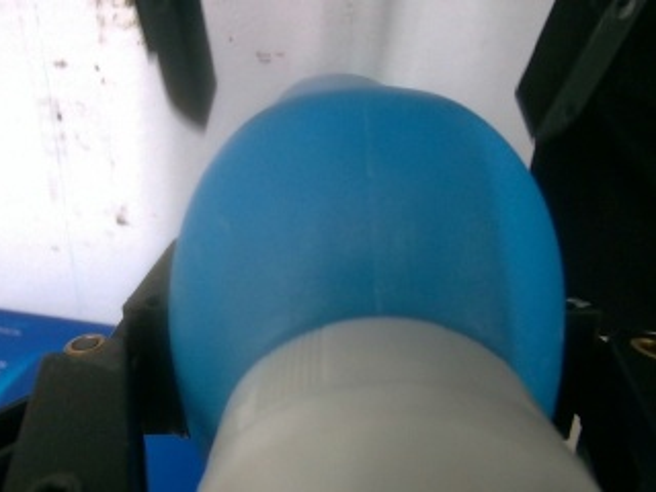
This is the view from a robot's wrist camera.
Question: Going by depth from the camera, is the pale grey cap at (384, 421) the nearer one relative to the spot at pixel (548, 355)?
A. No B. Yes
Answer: B

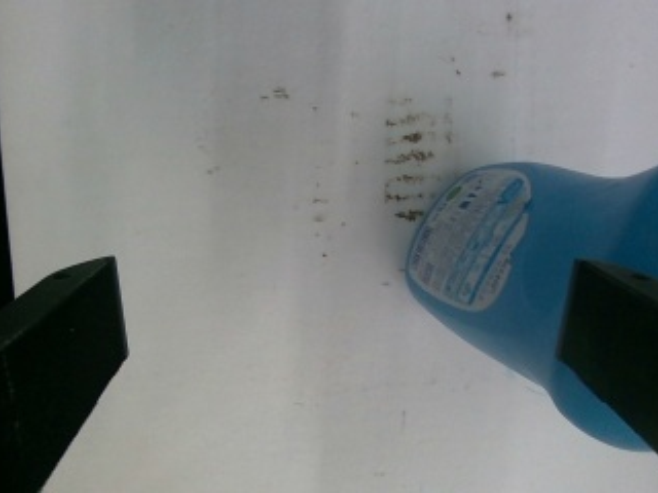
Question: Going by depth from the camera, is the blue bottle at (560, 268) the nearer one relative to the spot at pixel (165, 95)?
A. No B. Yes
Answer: B

